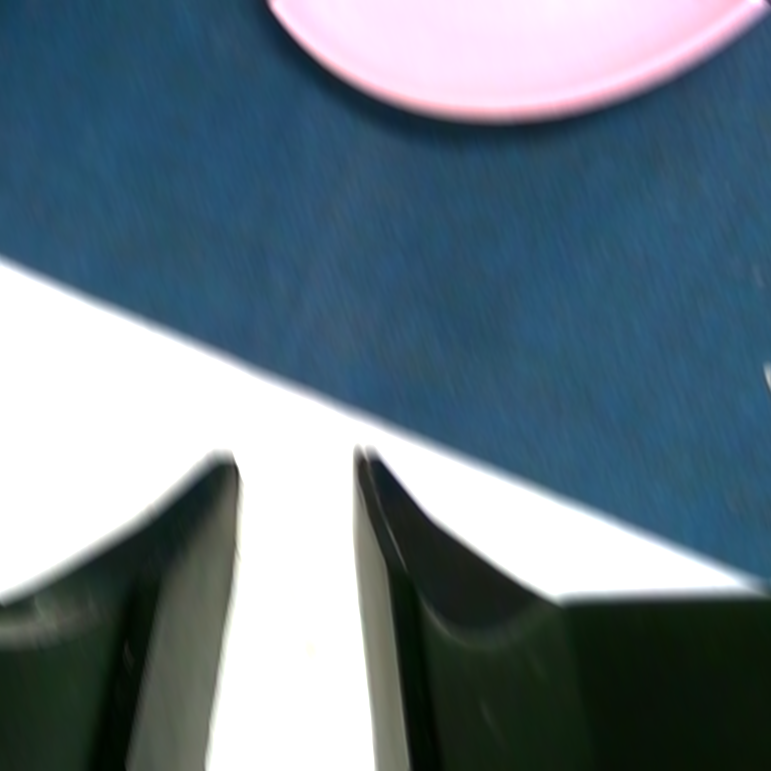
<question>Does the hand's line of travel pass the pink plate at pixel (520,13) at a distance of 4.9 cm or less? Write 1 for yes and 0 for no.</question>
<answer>0</answer>
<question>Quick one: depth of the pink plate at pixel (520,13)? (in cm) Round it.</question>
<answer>That's 24 cm.</answer>
